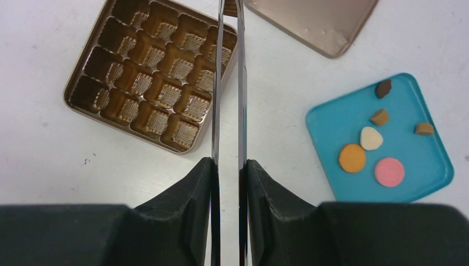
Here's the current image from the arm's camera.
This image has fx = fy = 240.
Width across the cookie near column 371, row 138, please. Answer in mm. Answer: About 33 mm, judging by the image.
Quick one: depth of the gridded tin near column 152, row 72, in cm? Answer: Depth: 35.3 cm.
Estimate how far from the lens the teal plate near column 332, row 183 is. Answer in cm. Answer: Estimated at 36.3 cm.
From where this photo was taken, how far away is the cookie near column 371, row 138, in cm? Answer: Around 35.0 cm.
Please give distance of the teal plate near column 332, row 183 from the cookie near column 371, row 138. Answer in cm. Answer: About 8.7 cm apart.
